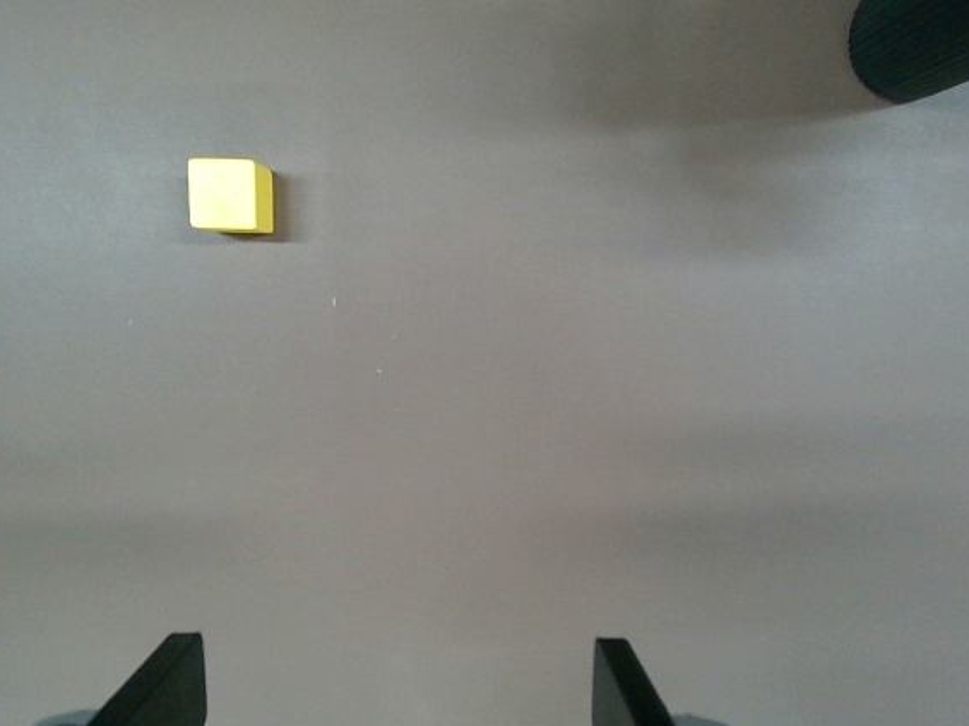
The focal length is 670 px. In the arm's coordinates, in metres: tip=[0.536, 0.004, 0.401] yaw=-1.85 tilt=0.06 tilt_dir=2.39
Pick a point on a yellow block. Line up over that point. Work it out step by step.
Yellow block: at (230, 189)
Where the gripper would land: (444, 403)
Error right in the image ≈ -0.154 m
Error up in the image ≈ 0.170 m
Image right, in the arm's axes = (cos(yaw), sin(yaw)) = (cos(-1.85), sin(-1.85)) = (-0.276, -0.961)
Image up, in the arm's axes = (-sin(yaw), cos(yaw)) = (0.961, -0.276)
Move = error right × image right + error up × image up = -0.154 × (-0.276, -0.961) + 0.170 × (0.961, -0.276) = (0.206, 0.101) m
Goal = tip + move = (0.536, 0.004) + (0.206, 0.101) = (0.742, 0.105) m
Length of the move = √(0.206² + 0.101²) = 0.229 m
Lined up before moving (within 0.02 m)? 0.229 ≥ 0.02, so no
